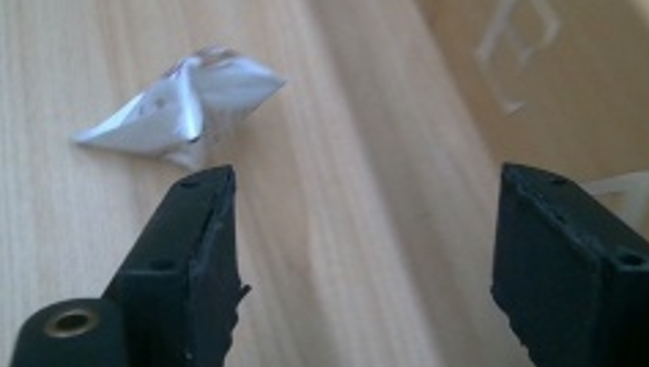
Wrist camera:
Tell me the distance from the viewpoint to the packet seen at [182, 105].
~13.9 centimetres.
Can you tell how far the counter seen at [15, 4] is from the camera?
~19.7 centimetres.
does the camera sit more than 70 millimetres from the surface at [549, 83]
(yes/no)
Yes.
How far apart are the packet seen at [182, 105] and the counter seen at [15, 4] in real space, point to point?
~10.1 centimetres.
